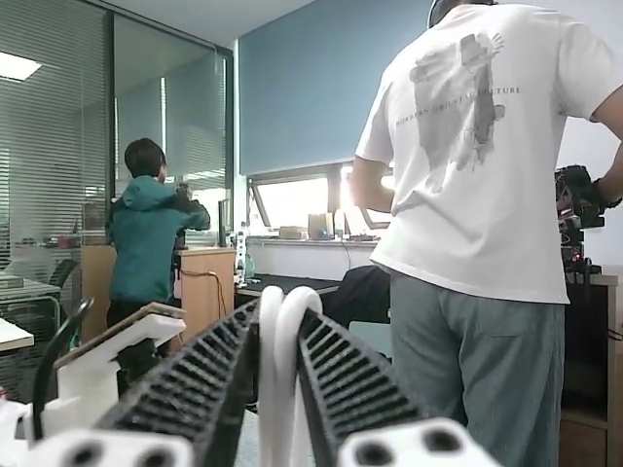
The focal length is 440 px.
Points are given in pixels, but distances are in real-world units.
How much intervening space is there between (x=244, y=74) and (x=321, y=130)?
0.919 meters

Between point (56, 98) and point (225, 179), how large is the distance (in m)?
1.173

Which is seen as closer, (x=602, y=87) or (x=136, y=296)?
(x=602, y=87)

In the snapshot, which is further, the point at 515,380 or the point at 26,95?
the point at 26,95

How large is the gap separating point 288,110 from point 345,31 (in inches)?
23.83

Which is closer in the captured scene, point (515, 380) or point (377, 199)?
point (515, 380)

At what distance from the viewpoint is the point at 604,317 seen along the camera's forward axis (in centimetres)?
117.5

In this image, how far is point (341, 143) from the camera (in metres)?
2.654

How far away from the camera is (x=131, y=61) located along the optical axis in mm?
2859

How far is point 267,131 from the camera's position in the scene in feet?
10.134

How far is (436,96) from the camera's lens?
2.693 ft

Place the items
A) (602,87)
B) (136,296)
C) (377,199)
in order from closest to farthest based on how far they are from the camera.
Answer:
(602,87), (377,199), (136,296)

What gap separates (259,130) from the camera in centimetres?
314.1

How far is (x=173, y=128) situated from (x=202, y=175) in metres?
0.369

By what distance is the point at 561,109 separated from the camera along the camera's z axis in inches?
29.69

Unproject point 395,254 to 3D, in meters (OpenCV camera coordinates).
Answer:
(0.185, 0.053, 0.904)

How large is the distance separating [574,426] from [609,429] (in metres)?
0.086

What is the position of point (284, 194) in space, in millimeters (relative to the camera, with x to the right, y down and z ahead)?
(-138, -230, 2934)

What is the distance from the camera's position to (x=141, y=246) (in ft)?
6.177

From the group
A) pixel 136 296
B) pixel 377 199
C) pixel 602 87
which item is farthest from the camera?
pixel 136 296

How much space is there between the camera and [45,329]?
205.1 centimetres

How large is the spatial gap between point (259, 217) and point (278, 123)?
66.2cm

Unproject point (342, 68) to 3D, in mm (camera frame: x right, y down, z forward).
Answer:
(223, -970, 2677)
